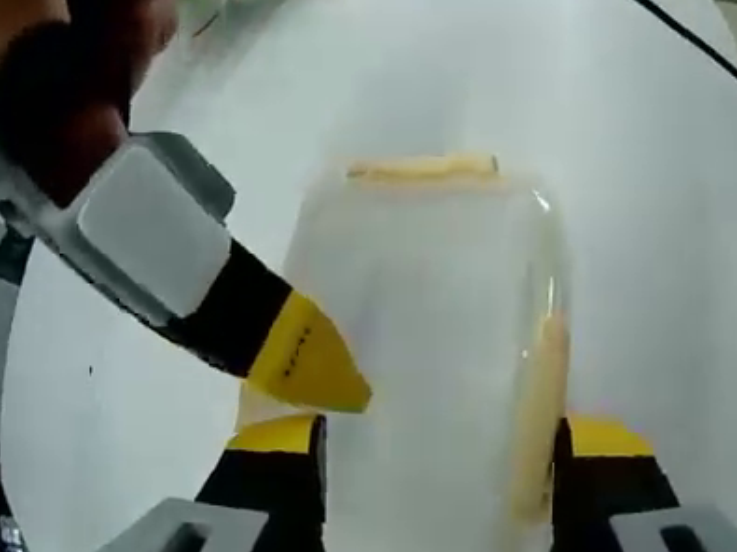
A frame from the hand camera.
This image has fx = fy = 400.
| distance from camera to the spot at pixel (506, 2) (inches) | 10.5 |
| the spot at pixel (644, 332) range from camera (inches) | 6.0 |
| depth at the spot at pixel (152, 84) (inches) | 23.6 |
| closer one (the spot at pixel (691, 325), the spot at pixel (607, 219)) | spot at pixel (691, 325) |
